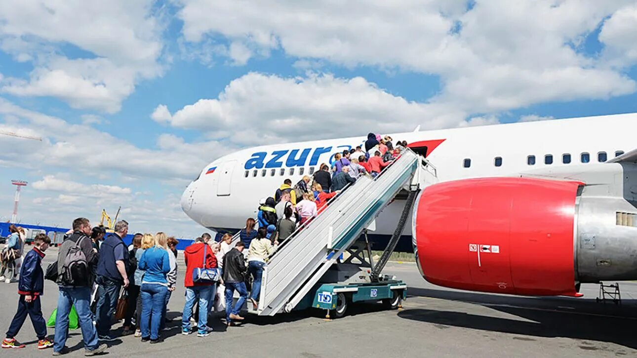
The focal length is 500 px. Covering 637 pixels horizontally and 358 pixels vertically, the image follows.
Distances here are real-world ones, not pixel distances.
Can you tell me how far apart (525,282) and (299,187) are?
5.20 metres

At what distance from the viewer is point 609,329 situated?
9.31 meters

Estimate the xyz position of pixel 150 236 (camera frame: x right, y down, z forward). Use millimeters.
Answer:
(-2438, 830, 7227)

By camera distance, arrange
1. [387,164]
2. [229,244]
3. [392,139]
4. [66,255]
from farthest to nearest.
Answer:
1. [392,139]
2. [387,164]
3. [229,244]
4. [66,255]

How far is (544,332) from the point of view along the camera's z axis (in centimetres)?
866

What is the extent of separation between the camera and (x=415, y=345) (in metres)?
7.10

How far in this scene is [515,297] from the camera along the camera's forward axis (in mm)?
14891

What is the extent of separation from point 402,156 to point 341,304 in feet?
12.1

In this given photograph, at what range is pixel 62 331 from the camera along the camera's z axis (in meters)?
6.11

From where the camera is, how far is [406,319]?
959 cm

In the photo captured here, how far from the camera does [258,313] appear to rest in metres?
8.06

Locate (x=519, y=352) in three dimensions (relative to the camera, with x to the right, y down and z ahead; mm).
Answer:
(2772, 2393, 6883)

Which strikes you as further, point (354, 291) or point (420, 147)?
point (420, 147)

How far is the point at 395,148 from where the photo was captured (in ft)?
41.0

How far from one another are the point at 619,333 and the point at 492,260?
11.1 ft

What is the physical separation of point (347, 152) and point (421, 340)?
213 inches

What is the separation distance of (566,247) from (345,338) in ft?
11.4

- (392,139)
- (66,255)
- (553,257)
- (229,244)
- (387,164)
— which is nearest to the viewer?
(66,255)

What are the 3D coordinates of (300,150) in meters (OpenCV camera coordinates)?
(-0.53, -0.87, 15.08)

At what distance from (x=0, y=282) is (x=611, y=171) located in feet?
50.9

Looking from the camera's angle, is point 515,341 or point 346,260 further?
point 346,260

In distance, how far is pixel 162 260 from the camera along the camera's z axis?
6820 millimetres

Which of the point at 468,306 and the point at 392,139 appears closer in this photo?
the point at 468,306
